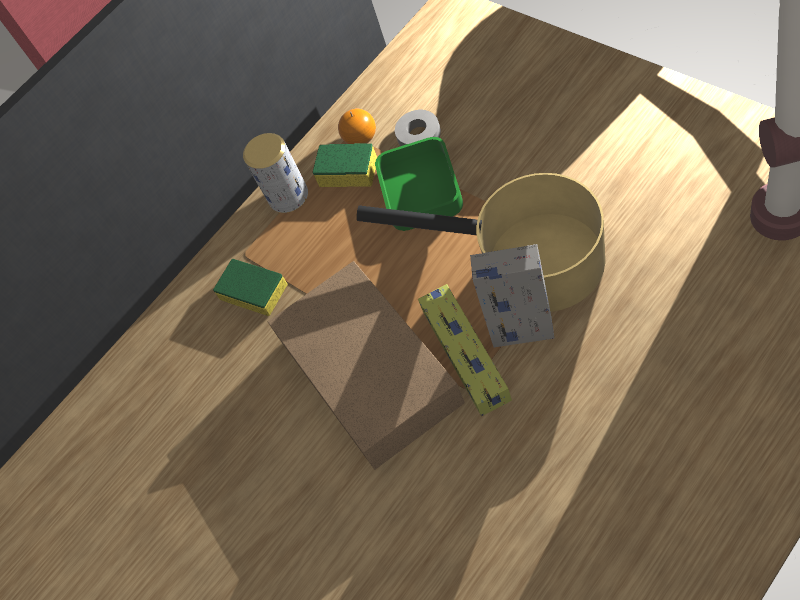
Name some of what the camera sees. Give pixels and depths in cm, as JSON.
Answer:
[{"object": "box", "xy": [367, 364], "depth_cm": 132.7}]

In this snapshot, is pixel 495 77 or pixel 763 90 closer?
pixel 495 77

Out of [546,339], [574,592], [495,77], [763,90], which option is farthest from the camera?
[763,90]

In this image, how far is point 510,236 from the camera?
1449mm

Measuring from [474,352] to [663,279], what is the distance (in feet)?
0.922

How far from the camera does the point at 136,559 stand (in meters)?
1.329

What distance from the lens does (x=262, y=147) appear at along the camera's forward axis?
1486mm

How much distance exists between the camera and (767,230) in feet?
4.409

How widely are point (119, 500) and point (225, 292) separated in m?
0.331

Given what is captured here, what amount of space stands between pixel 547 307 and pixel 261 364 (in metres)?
0.428

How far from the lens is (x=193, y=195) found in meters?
1.838

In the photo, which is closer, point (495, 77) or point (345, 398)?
point (345, 398)

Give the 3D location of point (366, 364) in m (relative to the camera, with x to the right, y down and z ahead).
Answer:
(-0.044, 0.086, 1.327)

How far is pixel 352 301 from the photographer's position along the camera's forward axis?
1383 millimetres

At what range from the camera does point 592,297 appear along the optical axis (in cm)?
137.5

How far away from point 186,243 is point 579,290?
84.1 cm

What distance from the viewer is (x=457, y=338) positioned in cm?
134.3

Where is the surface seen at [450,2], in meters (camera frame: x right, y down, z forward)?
(0.087, -0.514, 1.729)
